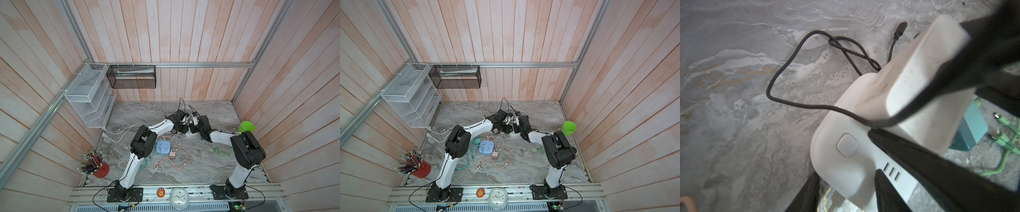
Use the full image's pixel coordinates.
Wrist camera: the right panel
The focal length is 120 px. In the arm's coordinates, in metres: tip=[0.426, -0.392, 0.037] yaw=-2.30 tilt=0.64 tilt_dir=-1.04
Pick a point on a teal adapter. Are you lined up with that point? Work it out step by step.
Teal adapter: pixel (970, 132)
Going straight down, the gripper lands at: (846, 177)
Gap right in the image: about 0.143 m
Gap up in the image: about 0.030 m
Image right, in the arm's axes = (cos(yaw), sin(yaw)) = (cos(-2.30), sin(-2.30)) = (-0.666, -0.746)
Image up, in the arm's axes = (-sin(yaw), cos(yaw)) = (0.746, -0.666)
Move = gap right * image right + gap up * image up = 0.143 * (-0.666, -0.746) + 0.030 * (0.746, -0.666) = (-0.073, -0.127) m
New position = tip + move = (0.426, -0.392) + (-0.073, -0.127) = (0.353, -0.519) m
Distance to move = sqrt((-0.073)^2 + (-0.127)^2) = 0.146 m
Lined up (within 0.02 m)? 0.146 >= 0.02, so no
